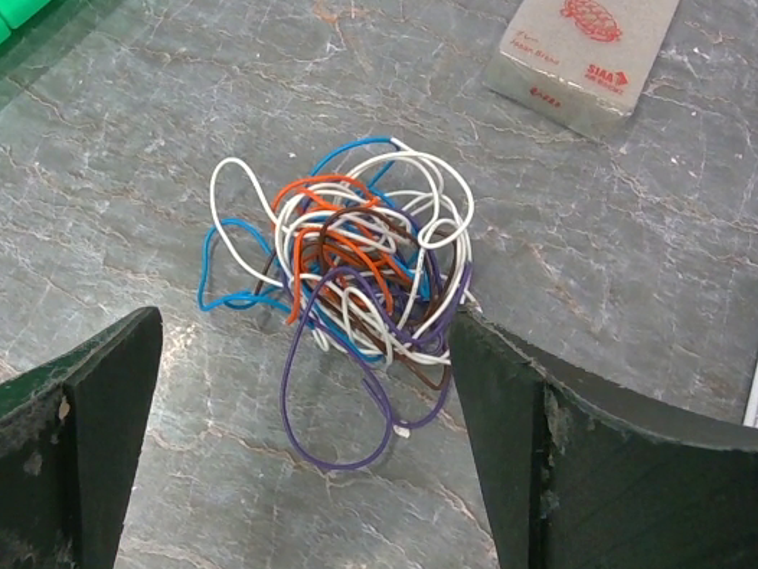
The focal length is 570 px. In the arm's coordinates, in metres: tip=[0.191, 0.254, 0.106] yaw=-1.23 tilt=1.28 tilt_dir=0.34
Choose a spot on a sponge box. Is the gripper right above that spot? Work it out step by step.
Sponge box: pixel (584, 36)
Where the gripper would land: (301, 384)
Offset right in the image ≈ 0.136 m
Offset up in the image ≈ 0.160 m
Image right, in the arm's axes = (cos(yaw), sin(yaw)) = (cos(-1.23), sin(-1.23)) = (0.334, -0.942)
Image up, in the arm's axes = (-sin(yaw), cos(yaw)) = (0.942, 0.334)
Move = offset right · image right + offset up · image up = 0.136 · (0.334, -0.942) + 0.160 · (0.942, 0.334) = (0.196, -0.075) m
New position = tip + move = (0.191, 0.254) + (0.196, -0.075) = (0.387, 0.179) m
Distance to move = √(0.196² + (-0.075)²) = 0.210 m
Lined up (within 0.02 m)? 0.210 ≥ 0.02, so no
